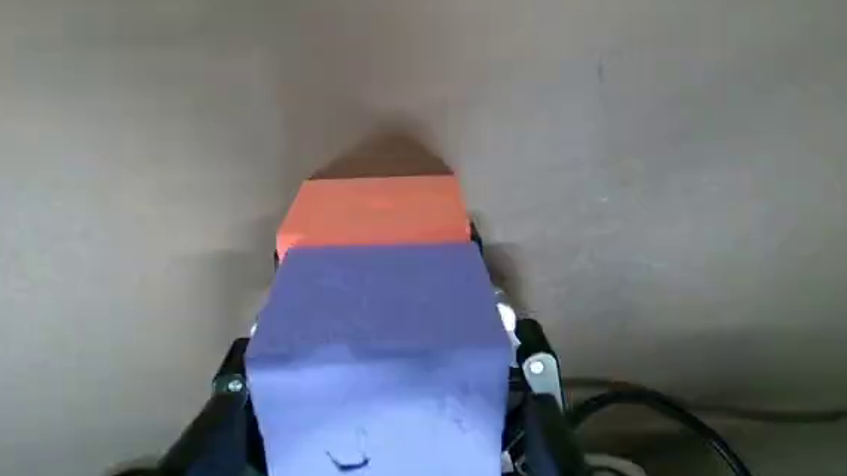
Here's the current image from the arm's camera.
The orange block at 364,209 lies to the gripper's left.
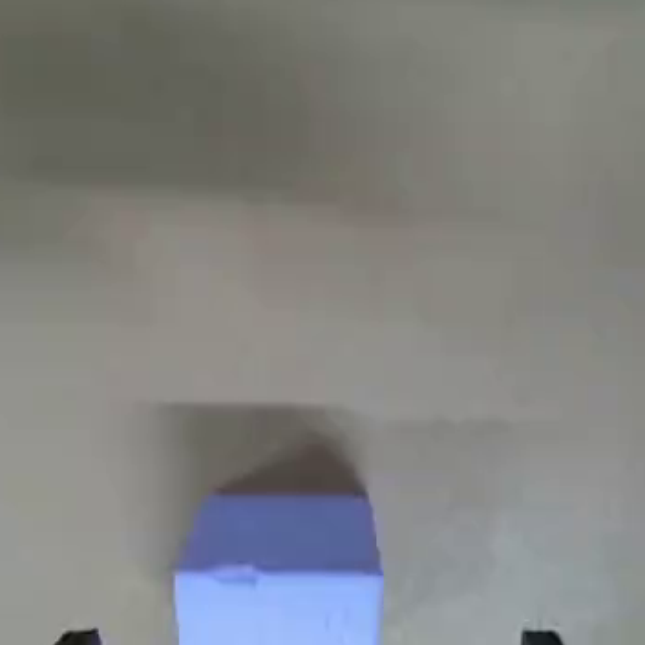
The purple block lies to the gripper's left.
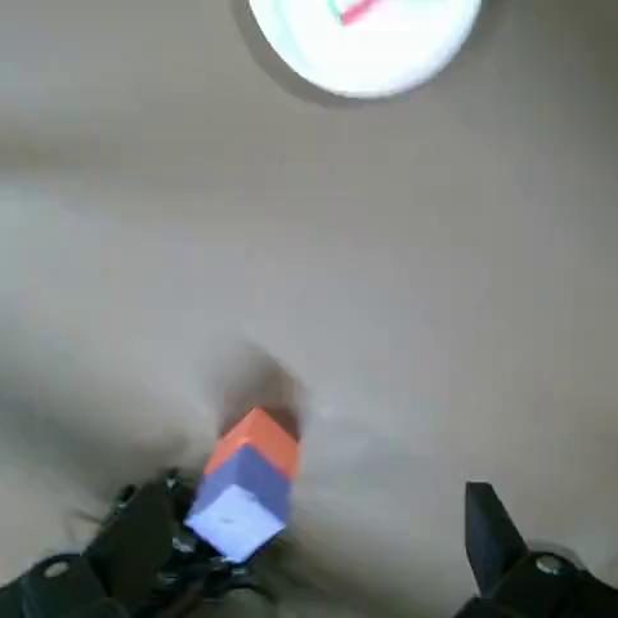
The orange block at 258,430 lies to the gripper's left.
